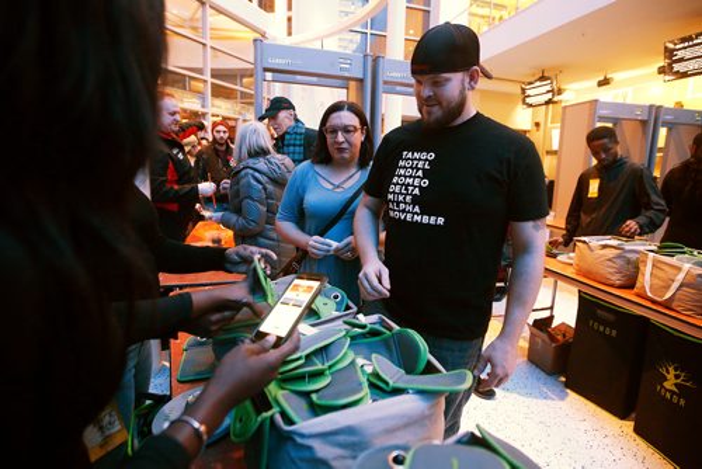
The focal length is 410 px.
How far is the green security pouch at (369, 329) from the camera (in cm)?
96.8
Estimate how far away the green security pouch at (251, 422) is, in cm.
73.4
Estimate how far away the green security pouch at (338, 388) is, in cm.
72.4
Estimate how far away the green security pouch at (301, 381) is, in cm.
75.6
